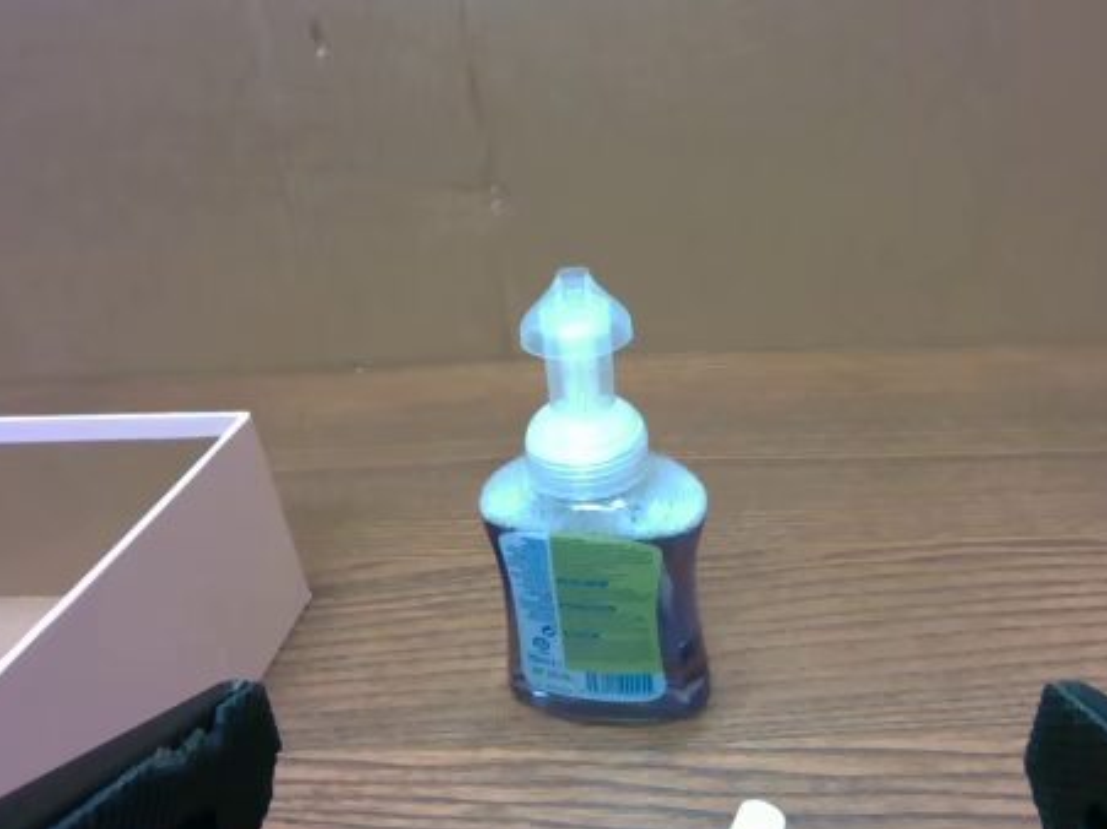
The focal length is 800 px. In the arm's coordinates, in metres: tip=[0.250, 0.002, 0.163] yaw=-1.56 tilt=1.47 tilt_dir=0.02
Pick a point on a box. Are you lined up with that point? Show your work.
Box: at (13, 506)
Going straight down, the gripper lands: below the picture
Error right in the picture ≈ -0.304 m
Error up in the picture ≈ 0.238 m
Picture right, in the arm's axes = (cos(yaw), sin(yaw)) = (cos(-1.56), sin(-1.56)) = (0.011, -1.000)
Picture up, in the arm's axes = (-sin(yaw), cos(yaw)) = (1.000, 0.011)
Move = error right × picture right + error up × picture up = -0.304 × (0.011, -1.000) + 0.238 × (1.000, 0.011) = (0.235, 0.307) m
Goal = tip + move = (0.250, 0.002) + (0.235, 0.307) = (0.485, 0.309) m
Length of the move = √(0.235² + 0.307²) = 0.387 m
Lined up (within 0.02 m)? 0.387 ≥ 0.02, so no
